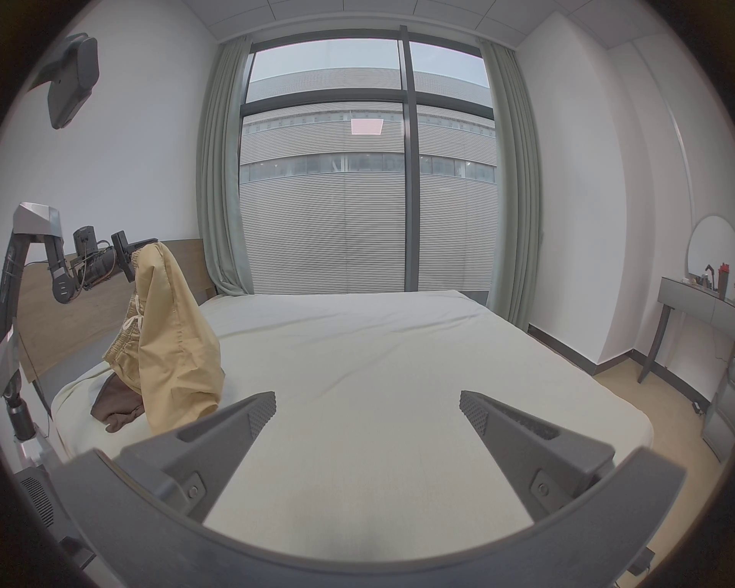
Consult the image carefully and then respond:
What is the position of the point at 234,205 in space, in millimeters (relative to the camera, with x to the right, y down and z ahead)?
(-993, -669, 1248)

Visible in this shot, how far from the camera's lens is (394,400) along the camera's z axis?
0.465 m

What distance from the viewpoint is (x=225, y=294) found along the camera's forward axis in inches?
54.17

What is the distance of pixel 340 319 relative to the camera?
98.1 cm

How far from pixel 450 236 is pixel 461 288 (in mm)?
433

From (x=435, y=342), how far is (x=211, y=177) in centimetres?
182.1

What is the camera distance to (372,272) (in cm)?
161.4

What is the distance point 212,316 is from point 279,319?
1.456ft

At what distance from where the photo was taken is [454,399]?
449mm

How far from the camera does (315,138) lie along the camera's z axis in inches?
50.68

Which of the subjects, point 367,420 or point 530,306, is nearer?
point 367,420

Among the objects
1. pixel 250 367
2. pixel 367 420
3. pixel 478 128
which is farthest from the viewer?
pixel 478 128

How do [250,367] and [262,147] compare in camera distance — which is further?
[262,147]

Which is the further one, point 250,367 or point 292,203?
point 292,203

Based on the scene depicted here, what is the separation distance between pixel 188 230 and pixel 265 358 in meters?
1.314

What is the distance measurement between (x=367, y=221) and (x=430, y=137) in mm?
860

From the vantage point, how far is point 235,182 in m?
1.211

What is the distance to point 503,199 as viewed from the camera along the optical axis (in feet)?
4.085

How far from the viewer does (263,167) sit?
51.47 inches

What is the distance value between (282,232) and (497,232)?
5.608ft

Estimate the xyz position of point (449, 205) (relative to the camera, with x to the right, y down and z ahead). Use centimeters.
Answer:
(64.7, -69.2, 139.1)

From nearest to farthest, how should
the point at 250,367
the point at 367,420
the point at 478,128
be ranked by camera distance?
1. the point at 367,420
2. the point at 250,367
3. the point at 478,128

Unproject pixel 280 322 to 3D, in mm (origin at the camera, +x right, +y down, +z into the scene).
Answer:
(-426, 140, 929)
